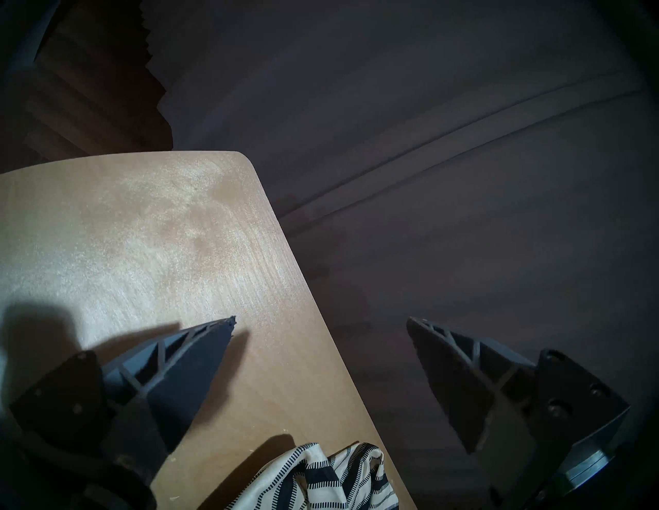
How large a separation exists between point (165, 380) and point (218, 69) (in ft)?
3.638

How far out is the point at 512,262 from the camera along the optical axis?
0.641 meters

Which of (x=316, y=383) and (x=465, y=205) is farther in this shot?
(x=465, y=205)

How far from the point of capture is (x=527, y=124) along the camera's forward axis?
0.534 m

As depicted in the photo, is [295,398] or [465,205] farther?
[465,205]

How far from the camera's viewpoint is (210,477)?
0.142 meters

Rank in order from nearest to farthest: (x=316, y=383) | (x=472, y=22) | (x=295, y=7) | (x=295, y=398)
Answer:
(x=295, y=398) → (x=316, y=383) → (x=472, y=22) → (x=295, y=7)

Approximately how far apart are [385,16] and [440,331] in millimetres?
844

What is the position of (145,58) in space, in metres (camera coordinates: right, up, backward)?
(-0.875, 0.952, -0.966)

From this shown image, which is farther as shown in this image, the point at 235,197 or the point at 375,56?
the point at 375,56

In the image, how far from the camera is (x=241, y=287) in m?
0.221

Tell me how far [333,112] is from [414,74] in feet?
0.814

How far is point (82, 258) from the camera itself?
12.4 cm

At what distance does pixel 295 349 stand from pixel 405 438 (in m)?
1.080

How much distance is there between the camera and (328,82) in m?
0.697

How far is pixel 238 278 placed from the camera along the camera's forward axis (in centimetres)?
22.0

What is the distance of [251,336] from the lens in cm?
21.3

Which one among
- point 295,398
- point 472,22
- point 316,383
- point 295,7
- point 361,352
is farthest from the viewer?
point 361,352

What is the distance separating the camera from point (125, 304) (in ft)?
0.458

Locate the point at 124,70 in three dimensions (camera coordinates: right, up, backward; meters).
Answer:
(-0.898, 0.820, -0.870)

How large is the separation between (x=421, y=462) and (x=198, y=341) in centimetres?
137.0

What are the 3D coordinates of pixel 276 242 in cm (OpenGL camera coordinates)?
(-5.5, 1.3, -27.7)

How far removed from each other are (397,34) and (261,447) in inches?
34.82
